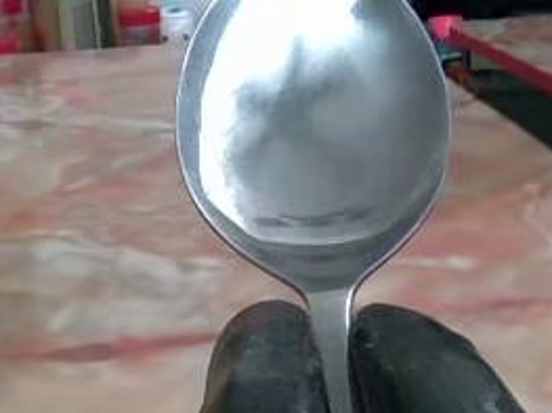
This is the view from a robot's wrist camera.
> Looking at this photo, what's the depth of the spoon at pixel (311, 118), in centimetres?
12.7 centimetres, roughly.
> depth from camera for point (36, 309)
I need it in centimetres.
40.7 centimetres.
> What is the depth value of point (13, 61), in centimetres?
It's about 96.5 centimetres away.
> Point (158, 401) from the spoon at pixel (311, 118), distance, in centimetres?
Close to 23.6 centimetres.
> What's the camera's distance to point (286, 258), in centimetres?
The camera is 11.9 centimetres from point (286, 258).
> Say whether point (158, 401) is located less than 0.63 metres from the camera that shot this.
Yep
